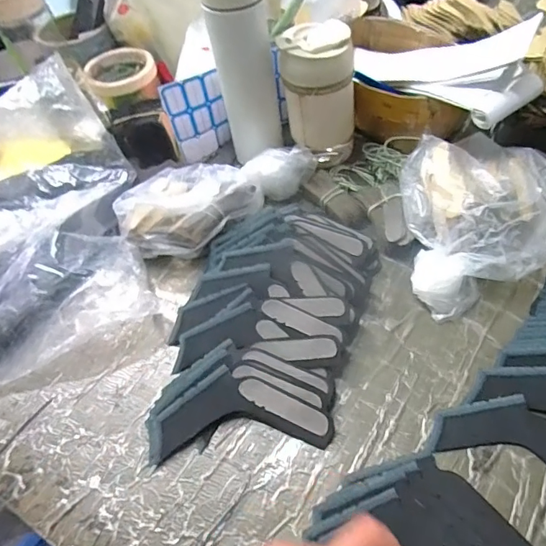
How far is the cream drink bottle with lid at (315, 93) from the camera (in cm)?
56.4
